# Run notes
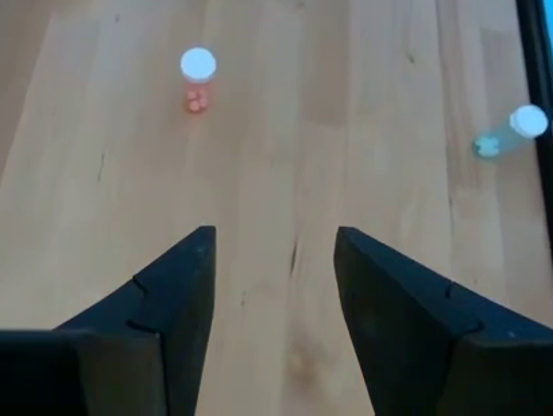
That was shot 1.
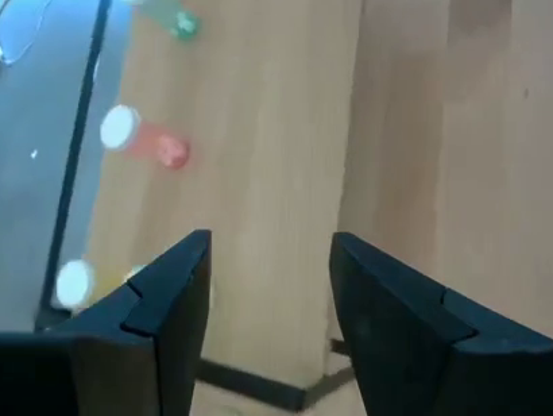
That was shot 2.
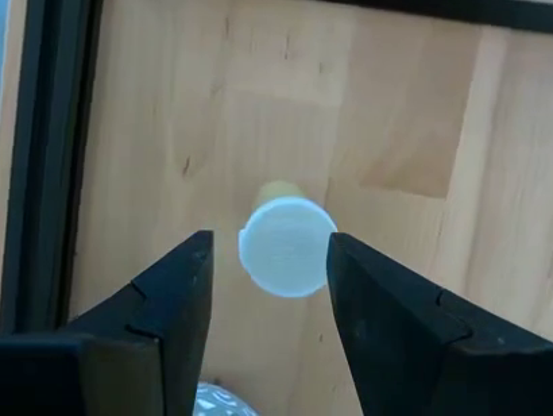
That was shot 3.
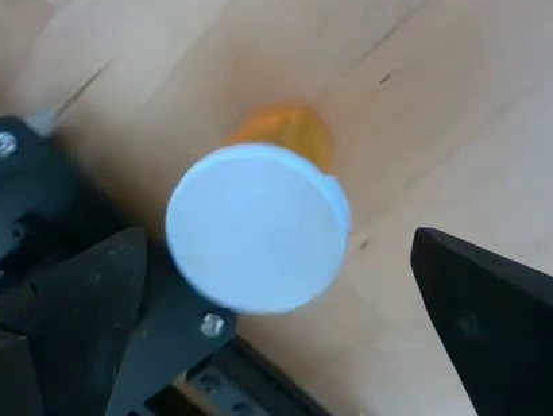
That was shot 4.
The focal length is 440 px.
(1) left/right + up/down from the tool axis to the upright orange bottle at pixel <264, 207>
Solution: Left: 0.3 cm and up: 1.1 cm.
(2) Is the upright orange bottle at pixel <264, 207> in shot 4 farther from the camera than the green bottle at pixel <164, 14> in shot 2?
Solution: Nope.
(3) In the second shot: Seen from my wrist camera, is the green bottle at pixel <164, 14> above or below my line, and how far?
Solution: Up: 5.8 cm.
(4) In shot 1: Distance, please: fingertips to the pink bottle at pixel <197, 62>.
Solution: 25.1 cm.
